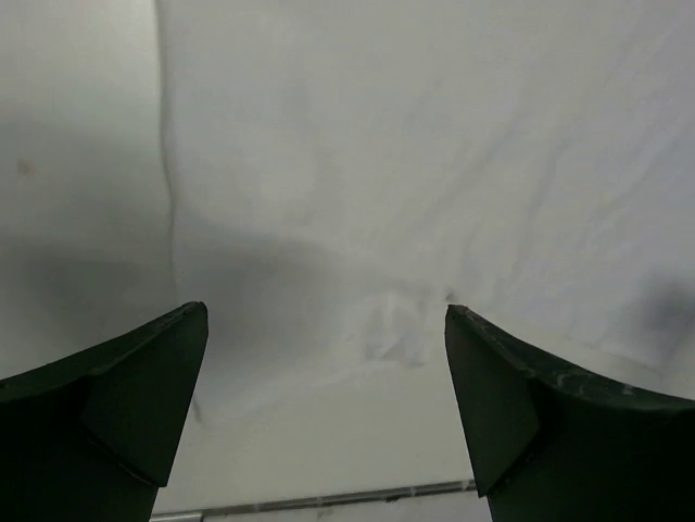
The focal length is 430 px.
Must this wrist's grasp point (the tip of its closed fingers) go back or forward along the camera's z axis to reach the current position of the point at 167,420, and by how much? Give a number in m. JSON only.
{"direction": "back", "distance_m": 0.032}

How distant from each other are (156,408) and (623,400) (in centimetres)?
10.3

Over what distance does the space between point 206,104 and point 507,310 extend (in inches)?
10.36

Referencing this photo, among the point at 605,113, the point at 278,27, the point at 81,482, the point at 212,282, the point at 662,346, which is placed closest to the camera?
the point at 81,482

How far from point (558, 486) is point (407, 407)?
27.1 cm

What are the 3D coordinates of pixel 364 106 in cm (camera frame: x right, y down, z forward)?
(1.3, -8.4, 22.4)

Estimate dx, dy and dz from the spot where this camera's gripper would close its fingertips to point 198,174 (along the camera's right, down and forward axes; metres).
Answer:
(-0.062, -0.060, 0.055)

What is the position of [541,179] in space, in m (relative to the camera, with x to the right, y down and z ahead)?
(0.141, -0.059, 0.295)

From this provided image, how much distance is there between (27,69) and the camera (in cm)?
16.4

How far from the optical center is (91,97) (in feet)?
0.576

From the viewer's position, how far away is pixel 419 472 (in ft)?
1.236

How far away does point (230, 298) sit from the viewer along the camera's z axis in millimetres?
236

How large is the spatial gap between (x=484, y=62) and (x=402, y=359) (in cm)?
20.0

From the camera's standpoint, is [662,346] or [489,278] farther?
[662,346]

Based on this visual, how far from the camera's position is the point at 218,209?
0.704 ft

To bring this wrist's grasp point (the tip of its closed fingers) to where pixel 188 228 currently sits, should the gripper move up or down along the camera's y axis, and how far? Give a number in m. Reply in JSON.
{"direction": "up", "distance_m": 0.035}

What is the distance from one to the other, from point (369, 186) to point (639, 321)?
356 mm

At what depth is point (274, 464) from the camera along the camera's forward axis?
30.1 centimetres

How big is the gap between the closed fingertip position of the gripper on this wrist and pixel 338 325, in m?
0.126

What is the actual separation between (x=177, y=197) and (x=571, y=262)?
30.4cm

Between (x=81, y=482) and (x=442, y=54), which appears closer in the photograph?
(x=81, y=482)

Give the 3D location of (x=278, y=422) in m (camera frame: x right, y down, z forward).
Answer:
(-0.041, 0.106, 0.286)

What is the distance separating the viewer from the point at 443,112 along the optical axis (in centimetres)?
24.4

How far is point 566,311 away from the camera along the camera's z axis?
36.9 centimetres

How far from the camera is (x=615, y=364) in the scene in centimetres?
44.3

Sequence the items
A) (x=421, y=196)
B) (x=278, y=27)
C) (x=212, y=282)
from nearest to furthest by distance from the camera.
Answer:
(x=278, y=27) → (x=212, y=282) → (x=421, y=196)

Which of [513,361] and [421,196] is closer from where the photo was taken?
[513,361]
